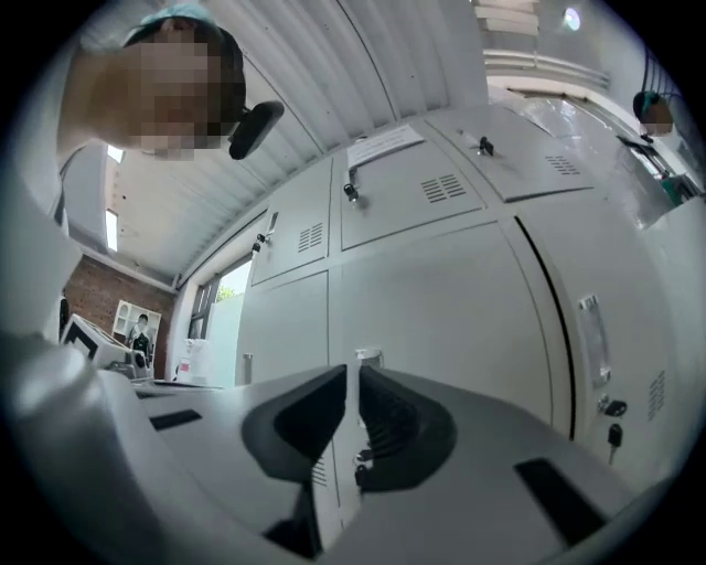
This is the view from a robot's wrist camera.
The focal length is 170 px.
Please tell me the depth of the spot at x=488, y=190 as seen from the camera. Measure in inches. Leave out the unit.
8.5

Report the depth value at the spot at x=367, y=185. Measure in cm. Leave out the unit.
34.7

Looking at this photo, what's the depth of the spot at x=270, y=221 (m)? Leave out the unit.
0.504

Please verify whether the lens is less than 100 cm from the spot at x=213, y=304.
no

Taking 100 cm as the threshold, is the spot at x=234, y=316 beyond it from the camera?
yes

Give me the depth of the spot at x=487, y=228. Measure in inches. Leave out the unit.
7.8

